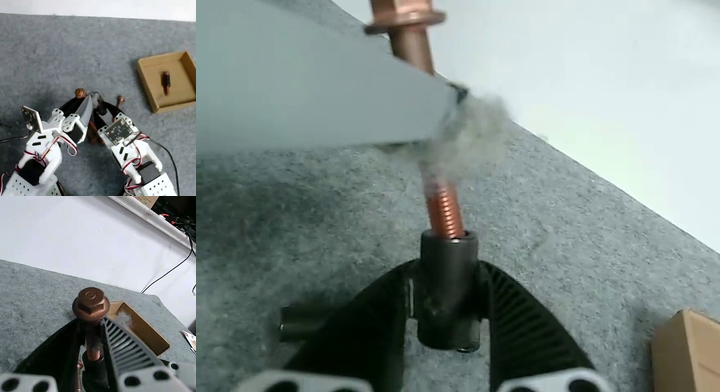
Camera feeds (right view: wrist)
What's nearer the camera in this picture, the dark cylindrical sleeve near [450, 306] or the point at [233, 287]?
Going with the dark cylindrical sleeve near [450, 306].
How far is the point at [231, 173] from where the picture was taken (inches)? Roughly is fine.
About 10 inches.
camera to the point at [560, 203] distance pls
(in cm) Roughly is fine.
Around 38 centimetres.
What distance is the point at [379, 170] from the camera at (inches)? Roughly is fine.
I'd say 13 inches.
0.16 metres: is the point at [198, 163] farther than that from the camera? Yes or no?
Yes.
